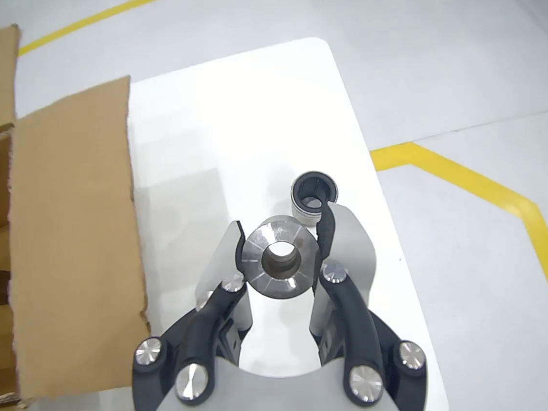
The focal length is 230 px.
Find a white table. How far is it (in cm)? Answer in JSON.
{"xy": [258, 137], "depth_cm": 34.7}
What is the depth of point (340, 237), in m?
0.092
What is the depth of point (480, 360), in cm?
75.5
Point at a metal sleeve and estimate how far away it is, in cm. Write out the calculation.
Location: (252, 263)
Edges: (252, 286), (310, 233)
Size in the image = √((310 − 252)² + (286 − 233)²) = 79 px
True size ≈ 3.5 cm
Depth = focal length × true size ÷ size in the image = 230 × 3.5 ÷ 79 = 10.2 cm
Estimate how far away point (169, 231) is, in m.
0.327
